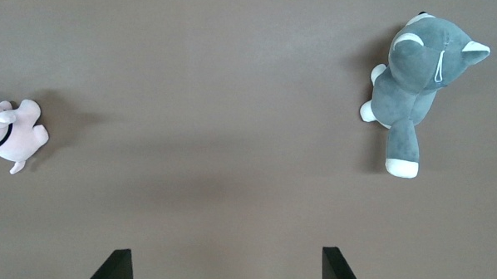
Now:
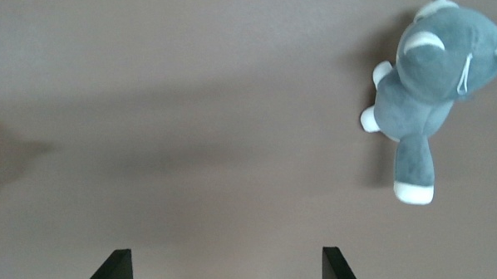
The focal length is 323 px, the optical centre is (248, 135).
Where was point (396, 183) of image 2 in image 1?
[387, 159]
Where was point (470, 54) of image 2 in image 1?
[443, 50]
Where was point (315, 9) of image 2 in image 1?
[326, 19]
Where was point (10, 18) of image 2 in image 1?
[85, 13]
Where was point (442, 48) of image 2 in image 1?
[421, 44]
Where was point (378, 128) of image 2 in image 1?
[374, 118]
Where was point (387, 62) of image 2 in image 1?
[383, 64]
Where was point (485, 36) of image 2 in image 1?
[454, 37]
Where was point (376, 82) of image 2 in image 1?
[374, 80]
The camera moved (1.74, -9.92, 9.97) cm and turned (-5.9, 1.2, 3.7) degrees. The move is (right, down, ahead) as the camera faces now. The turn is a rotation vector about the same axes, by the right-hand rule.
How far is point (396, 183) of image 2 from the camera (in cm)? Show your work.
Same point in image 1: (387, 159)
Lens distortion: small
With the camera's turn undone = (387, 159) rotated by (5.9, -1.2, -3.7) degrees = (379, 117)
Disparity in y = 117 - 183 = -66 px
Pixels from centre = 117 - 135 = -18 px
Depth = (focal length * move down - pixels from centre * move ahead) / disparity = (323 * (-9.92) - (-18) * 9.97) / (-66) = (-3204.16 - (-179.46)) / (-66) = -3024.7 / (-66) = 45.8 cm
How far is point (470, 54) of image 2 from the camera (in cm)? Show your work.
Same point in image 1: (443, 50)
Lens distortion: small
With the camera's turn undone = (443, 50) rotated by (5.9, -1.2, -3.7) degrees = (433, 2)
Disparity in y = 2 - 54 = -52 px
Pixels from centre = 2 - 135 = -133 px
Depth = (focal length * move down - pixels from centre * move ahead) / disparity = (323 * (-9.92) - (-133) * 9.97) / (-52) = (-3204.16 - (-1326.01)) / (-52) = -1878.15 / (-52) = 36.1 cm
